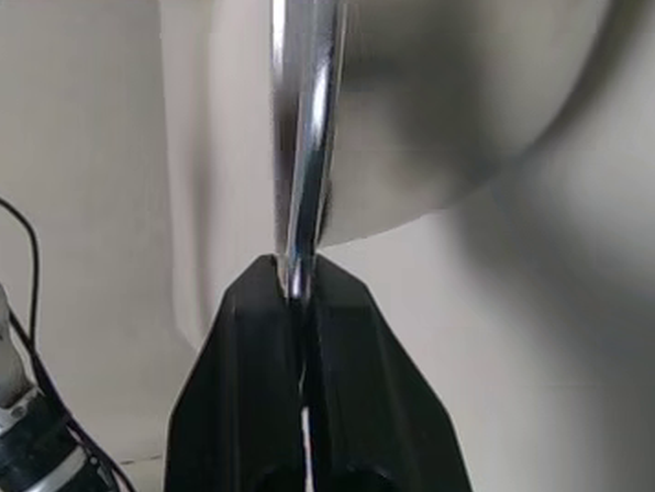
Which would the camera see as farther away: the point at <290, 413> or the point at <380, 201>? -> point at <380, 201>
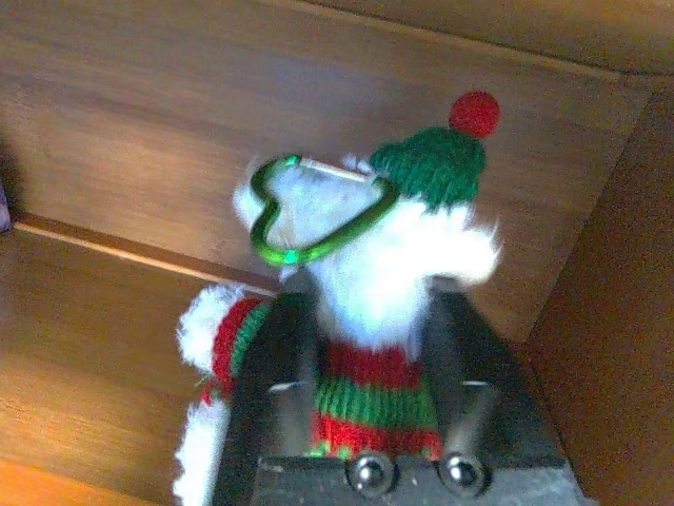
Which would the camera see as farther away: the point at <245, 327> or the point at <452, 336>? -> point at <245, 327>
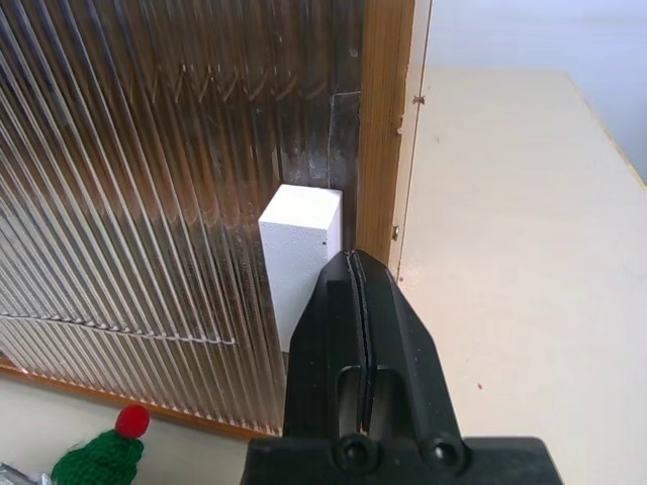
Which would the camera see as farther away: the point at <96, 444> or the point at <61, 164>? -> point at <96, 444>
